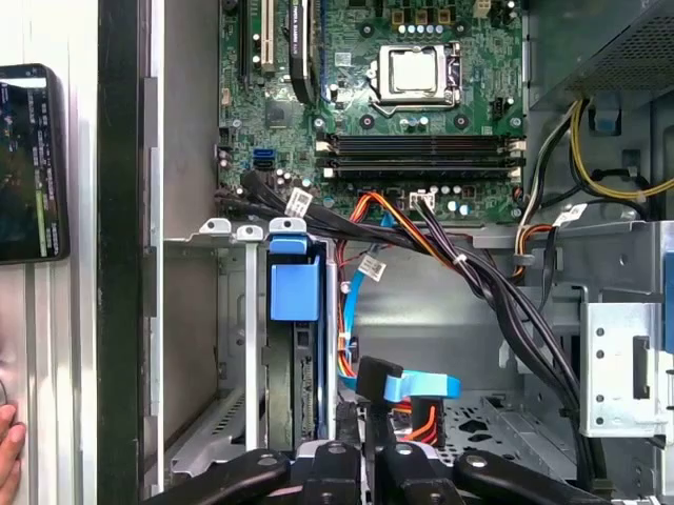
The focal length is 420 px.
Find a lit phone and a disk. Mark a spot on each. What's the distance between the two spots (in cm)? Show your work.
Lit phone: at (32, 158), depth: about 34.6 cm
Disk: at (293, 289), depth: about 19.5 cm
Difference across the image: about 25.6 cm
Depth difference = 34.6 - 19.5 = 15.1 cm
Distance = sqrt(difference across the image^2 + depth difference^2) = sqrt(25.6^2 + 15.1^2) = 29.7 cm
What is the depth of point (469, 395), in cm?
34.7
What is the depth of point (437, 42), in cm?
33.2
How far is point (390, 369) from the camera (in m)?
0.136
